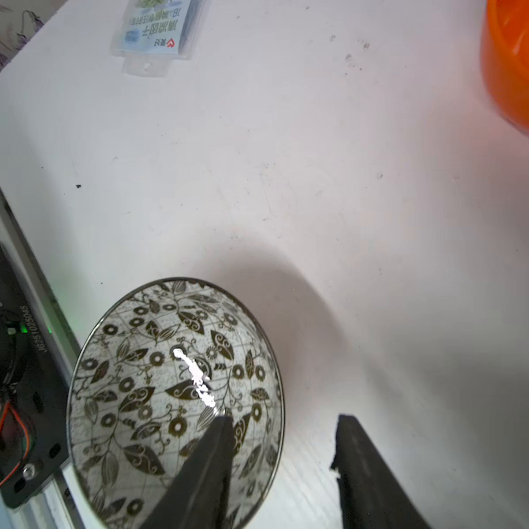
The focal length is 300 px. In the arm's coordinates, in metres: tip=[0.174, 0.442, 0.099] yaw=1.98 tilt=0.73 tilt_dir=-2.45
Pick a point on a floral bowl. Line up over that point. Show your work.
Floral bowl: at (177, 362)
Where the gripper would land: (315, 388)
Offset right in the image ~ -0.085 m
Offset up in the image ~ 0.012 m
Image right, in the arm's axes = (cos(yaw), sin(yaw)) = (cos(1.98), sin(1.98)) = (-0.398, 0.917)
Image up, in the arm's axes = (-sin(yaw), cos(yaw)) = (-0.917, -0.398)
Move = offset right * image right + offset up * image up = -0.085 * (-0.398, 0.917) + 0.012 * (-0.917, -0.398) = (0.023, -0.083) m
Goal = tip + move = (0.174, 0.442) + (0.023, -0.083) = (0.197, 0.359) m
Distance to move = sqrt(0.023**2 + (-0.083)**2) = 0.086 m
Lined up before the move (within 0.02 m)? 0.086 >= 0.02, so no
